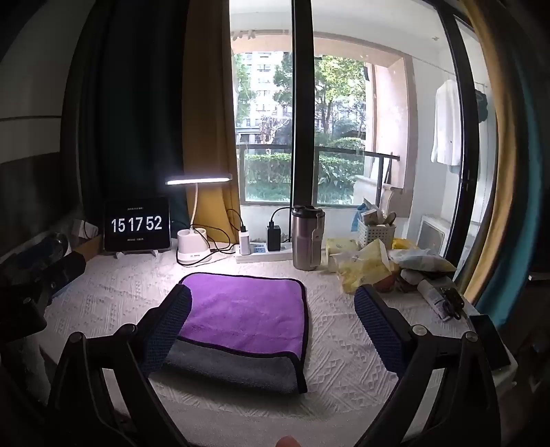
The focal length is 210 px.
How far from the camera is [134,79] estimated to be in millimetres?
469

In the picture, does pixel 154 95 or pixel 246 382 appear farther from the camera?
pixel 154 95

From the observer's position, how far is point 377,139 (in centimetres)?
231.8

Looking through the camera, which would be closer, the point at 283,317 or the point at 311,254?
the point at 283,317

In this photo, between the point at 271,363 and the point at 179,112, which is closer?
the point at 271,363

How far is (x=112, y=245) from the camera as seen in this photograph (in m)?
0.549

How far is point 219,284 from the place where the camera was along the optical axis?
47.8cm

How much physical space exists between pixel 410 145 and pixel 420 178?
39.6cm

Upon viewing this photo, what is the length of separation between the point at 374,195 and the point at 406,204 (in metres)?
0.410

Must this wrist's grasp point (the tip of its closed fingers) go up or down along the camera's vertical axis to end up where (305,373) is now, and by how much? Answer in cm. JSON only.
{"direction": "down", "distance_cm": 18.5}

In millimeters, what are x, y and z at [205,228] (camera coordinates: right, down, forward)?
(-211, 13, 645)

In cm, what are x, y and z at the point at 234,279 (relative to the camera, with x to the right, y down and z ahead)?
(-9.1, 13.5, 50.0)

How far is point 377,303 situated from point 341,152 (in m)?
2.433

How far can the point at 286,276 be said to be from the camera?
0.531m

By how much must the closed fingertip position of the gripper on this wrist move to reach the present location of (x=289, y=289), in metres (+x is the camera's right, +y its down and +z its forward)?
(0.038, 0.111, 0.340)

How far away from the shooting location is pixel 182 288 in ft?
0.335

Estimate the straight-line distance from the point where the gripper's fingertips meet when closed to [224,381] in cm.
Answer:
21.0

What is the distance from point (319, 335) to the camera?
0.332 metres

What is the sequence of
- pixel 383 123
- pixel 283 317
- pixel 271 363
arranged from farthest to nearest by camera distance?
pixel 383 123 > pixel 283 317 > pixel 271 363

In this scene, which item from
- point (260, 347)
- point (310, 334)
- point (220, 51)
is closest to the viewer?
point (260, 347)

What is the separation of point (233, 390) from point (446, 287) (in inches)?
20.16

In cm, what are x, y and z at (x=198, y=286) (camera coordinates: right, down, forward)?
(-17.4, 14.5, 46.1)

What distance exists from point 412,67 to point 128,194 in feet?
9.238

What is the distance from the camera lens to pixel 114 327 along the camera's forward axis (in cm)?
29.3

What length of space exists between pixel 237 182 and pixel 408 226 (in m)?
2.250

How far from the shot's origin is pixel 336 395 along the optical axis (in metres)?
0.211

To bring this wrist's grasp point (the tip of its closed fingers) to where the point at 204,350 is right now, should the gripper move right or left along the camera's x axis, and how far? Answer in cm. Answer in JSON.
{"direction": "left", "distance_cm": 10.9}
